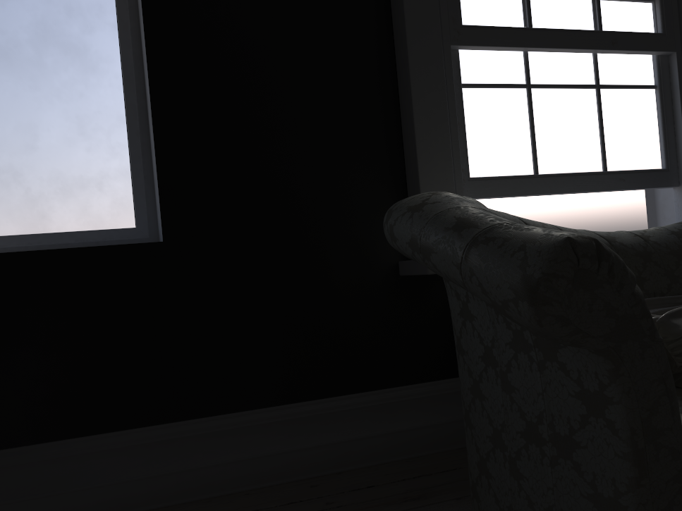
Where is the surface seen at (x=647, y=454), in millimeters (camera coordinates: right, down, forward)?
(636, 414, 1296)

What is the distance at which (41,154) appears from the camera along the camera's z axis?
278cm

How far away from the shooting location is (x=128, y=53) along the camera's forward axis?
9.45 ft

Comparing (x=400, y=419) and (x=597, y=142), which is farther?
(x=597, y=142)

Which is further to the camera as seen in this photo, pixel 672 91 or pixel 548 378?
pixel 672 91

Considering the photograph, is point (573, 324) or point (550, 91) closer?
point (573, 324)

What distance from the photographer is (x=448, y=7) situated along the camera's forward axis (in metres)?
2.96

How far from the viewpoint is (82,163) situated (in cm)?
284

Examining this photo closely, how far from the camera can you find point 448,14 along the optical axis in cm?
296

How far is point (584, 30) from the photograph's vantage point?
126 inches

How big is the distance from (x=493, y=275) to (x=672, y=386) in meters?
0.44

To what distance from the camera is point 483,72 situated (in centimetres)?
310

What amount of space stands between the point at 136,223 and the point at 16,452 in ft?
3.52

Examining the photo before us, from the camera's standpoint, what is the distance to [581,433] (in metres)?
1.43

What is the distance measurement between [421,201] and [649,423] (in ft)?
2.82

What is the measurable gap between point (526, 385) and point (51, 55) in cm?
248

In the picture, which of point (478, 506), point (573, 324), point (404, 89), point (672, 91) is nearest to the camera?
point (573, 324)

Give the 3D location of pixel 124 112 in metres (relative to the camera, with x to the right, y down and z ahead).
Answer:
(-1.00, -0.66, 2.91)

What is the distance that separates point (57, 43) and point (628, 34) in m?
2.82

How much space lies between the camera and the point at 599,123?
3305mm

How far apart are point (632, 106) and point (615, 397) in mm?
2535

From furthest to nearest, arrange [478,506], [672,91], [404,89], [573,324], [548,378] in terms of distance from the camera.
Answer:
[672,91]
[404,89]
[478,506]
[548,378]
[573,324]

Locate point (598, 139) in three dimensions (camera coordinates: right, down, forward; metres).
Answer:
(1.35, -0.61, 3.31)
